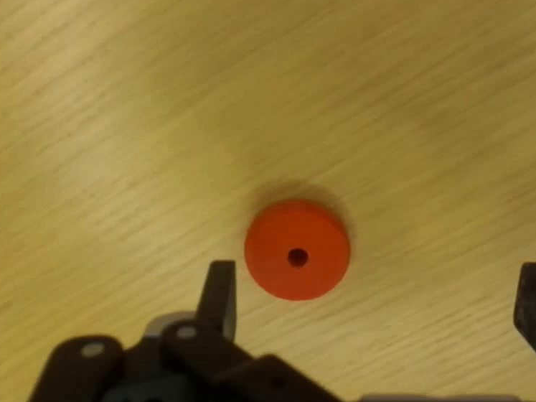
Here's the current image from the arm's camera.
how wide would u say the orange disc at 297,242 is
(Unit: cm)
The orange disc at 297,242: about 3.7 cm.
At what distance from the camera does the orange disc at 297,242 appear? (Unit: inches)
About 7.2 in from the camera.
